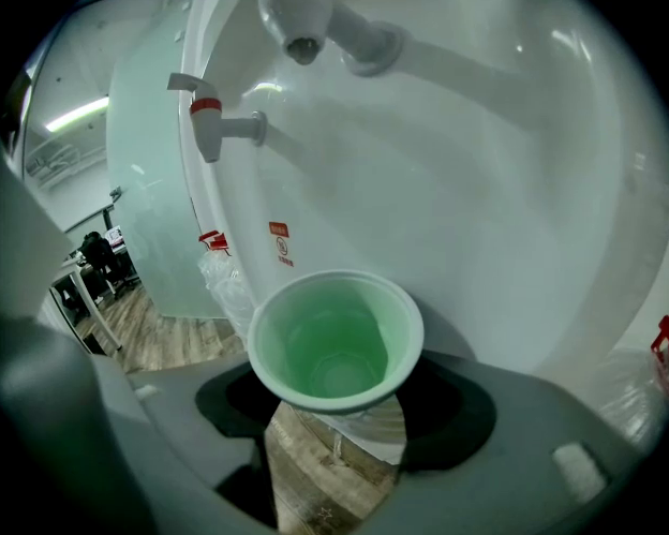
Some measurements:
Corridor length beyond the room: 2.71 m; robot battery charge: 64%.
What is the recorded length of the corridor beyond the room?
The recorded length of the corridor is 2.71 m.
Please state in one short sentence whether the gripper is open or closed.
The gripper is closed around a cup.
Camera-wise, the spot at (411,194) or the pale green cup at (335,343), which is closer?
The spot at (411,194).
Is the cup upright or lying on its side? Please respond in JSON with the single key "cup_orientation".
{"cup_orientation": "upright"}
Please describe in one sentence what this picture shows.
A gripper holds a pale green cup in front of a glossy white water dispenser with taps, with an office area and a wood-patterned floor visible in the background.
